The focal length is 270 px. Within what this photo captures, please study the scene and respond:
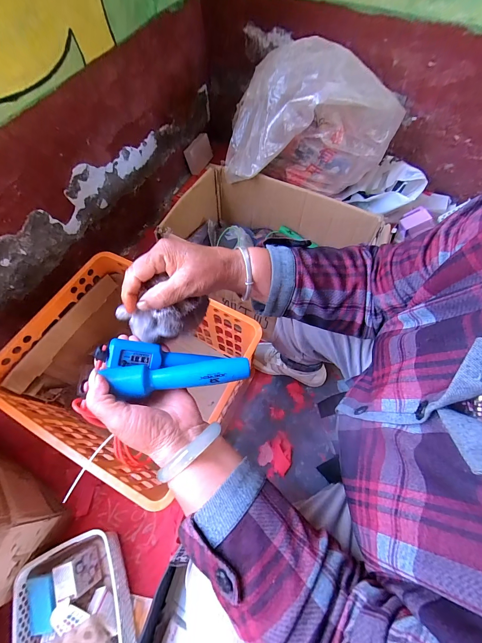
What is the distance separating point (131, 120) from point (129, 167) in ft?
0.456

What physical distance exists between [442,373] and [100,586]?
798 mm

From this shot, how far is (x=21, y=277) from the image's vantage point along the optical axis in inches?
29.27

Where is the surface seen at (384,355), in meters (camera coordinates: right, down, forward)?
(0.158, 0.038, 0.301)

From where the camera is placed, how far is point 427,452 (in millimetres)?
214

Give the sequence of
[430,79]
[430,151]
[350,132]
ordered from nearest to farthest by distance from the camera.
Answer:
[350,132] < [430,79] < [430,151]

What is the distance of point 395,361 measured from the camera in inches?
11.02

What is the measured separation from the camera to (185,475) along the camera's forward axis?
0.249 metres

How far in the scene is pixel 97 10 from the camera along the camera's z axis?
0.693 meters

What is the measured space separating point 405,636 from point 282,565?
85 mm

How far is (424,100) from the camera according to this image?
903mm

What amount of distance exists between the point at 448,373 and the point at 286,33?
1.238m

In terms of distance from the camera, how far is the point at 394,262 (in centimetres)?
30.3

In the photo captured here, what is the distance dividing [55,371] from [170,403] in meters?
0.595

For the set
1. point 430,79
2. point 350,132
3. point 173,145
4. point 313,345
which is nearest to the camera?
point 313,345

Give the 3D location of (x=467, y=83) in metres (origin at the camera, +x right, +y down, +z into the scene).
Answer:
(0.681, -0.714, 0.824)

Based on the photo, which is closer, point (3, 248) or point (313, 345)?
point (313, 345)

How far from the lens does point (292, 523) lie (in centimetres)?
24.8

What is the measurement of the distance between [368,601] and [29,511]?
66.2 cm

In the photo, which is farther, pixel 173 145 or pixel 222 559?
pixel 173 145

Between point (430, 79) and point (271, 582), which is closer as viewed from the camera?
point (271, 582)

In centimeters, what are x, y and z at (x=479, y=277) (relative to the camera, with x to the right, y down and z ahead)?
(19.2, -3.6, 22.1)

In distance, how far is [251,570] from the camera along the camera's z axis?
0.222m
